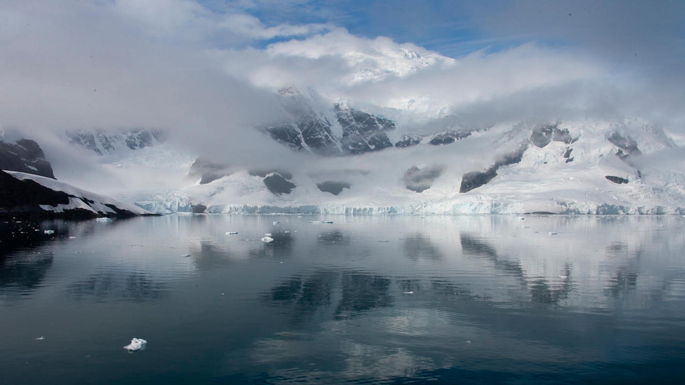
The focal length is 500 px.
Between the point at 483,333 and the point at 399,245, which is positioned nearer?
the point at 483,333

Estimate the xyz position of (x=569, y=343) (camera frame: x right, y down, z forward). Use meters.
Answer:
(6.62, 4.42, 14.70)

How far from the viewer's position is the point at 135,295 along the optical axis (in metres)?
21.1

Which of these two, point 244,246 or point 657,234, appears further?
point 657,234

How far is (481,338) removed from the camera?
15.1 metres

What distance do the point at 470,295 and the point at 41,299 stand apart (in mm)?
17506

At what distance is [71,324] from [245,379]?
7851 mm

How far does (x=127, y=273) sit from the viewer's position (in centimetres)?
2672

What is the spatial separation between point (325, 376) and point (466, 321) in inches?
262

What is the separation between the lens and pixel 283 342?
14.7 m

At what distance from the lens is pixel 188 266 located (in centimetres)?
2972

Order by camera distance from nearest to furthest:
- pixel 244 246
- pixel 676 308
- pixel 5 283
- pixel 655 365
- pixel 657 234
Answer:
1. pixel 655 365
2. pixel 676 308
3. pixel 5 283
4. pixel 244 246
5. pixel 657 234

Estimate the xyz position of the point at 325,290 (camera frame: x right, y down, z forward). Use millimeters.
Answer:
(-761, 4322, 22141)

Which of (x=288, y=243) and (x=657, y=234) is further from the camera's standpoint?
(x=657, y=234)

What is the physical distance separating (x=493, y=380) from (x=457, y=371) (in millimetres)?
903

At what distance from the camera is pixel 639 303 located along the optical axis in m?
19.7

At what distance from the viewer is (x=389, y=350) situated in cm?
1400

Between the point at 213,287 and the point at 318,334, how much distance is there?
28.9 feet

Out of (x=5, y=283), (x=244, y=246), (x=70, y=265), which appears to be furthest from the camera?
(x=244, y=246)

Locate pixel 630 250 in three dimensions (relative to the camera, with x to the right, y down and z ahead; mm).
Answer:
(22948, 4595, 40156)

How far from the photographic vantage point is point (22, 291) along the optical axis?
21.7m

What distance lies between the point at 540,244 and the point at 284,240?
79.0ft

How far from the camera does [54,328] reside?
1594cm
